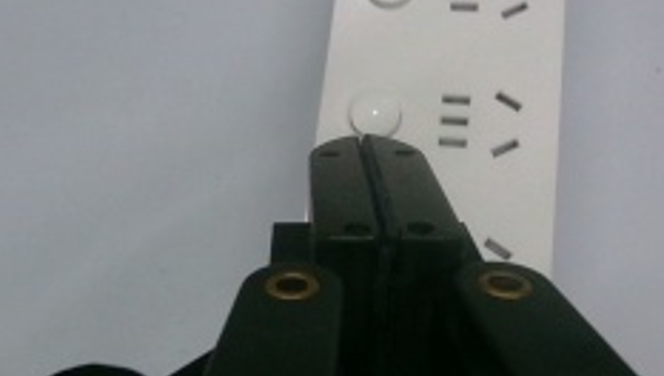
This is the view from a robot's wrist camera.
| power strip pixel | x=454, y=4 |
